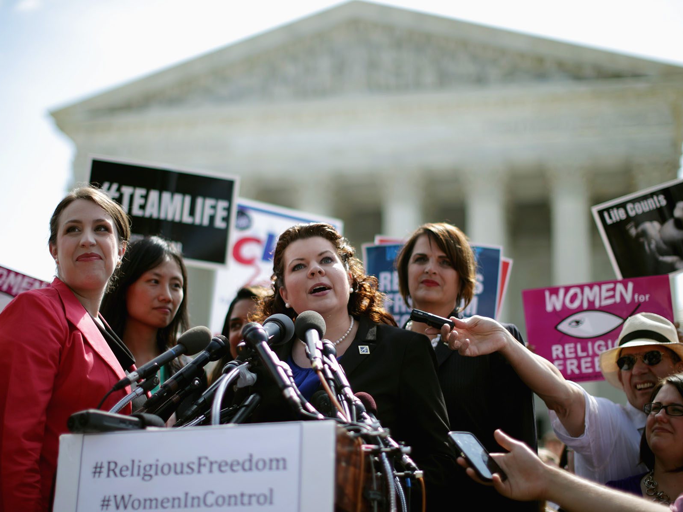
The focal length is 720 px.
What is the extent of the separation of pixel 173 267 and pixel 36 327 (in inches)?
92.3

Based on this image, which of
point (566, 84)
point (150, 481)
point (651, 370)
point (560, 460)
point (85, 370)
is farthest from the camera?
point (566, 84)

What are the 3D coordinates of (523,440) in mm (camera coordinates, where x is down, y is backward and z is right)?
(968, -3734, 952)

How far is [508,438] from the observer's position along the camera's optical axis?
2.90 m

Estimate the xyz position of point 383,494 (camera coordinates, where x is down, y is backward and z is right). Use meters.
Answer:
(0.83, -2.50, 0.15)

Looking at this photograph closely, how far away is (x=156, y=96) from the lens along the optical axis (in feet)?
112

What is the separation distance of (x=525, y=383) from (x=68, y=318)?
7.72ft

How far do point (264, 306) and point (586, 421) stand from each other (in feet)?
6.64

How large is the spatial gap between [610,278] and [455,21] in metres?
13.5

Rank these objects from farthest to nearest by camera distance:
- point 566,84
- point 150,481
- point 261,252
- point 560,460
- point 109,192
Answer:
point 566,84
point 261,252
point 109,192
point 560,460
point 150,481

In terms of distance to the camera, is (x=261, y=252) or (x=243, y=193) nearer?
(x=261, y=252)

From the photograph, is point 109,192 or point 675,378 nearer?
point 675,378

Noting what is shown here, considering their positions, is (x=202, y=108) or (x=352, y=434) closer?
(x=352, y=434)

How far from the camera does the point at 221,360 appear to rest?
565 cm

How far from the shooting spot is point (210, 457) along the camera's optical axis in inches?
87.9

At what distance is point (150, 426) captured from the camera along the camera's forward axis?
262 cm

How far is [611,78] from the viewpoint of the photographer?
29712 mm

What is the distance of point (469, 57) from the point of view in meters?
32.1

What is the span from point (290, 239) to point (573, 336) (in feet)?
14.2

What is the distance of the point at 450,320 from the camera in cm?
367

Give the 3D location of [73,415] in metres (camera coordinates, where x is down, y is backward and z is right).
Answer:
(0.52, -2.33, -0.86)

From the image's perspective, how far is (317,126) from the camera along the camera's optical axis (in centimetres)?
3228

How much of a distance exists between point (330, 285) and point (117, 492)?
1.70 m
